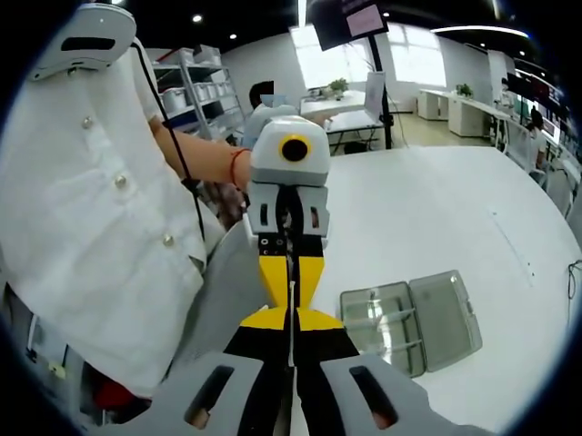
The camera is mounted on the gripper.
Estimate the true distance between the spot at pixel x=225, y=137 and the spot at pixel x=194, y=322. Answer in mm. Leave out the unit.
2685
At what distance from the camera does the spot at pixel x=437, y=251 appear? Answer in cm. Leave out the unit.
32.2
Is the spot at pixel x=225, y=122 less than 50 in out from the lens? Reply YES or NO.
NO.
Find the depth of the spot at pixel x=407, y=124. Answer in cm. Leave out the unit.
304.5
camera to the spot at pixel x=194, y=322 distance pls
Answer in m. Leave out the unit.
0.206
